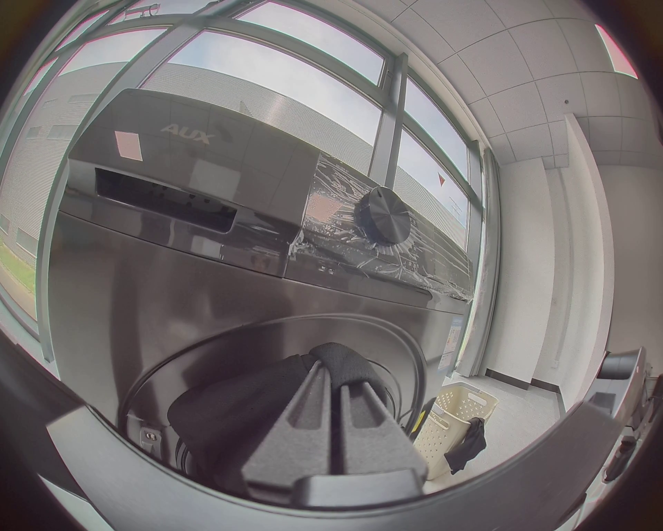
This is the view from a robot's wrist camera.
Looking at this photo, what's the depth of pixel <468, 147>?
=> Approx. 179.2 centimeters.
Compared with pixel <247, 264>, is pixel <415, 275> farther from the camera?
=> Yes.
What's the 3D distance pixel <219, 224> to pixel <468, 147>?
=> Approx. 301.6 centimeters.
How far is pixel <452, 193> from me, looking through this camera?
=> Approx. 155.4 centimeters.
Pixel <219, 224> vs pixel <469, 183>: is the first one nearer the camera?
=> Yes.
If I'm looking through this camera, how far away is pixel <238, 243>?
=> Approx. 11.5 centimeters.
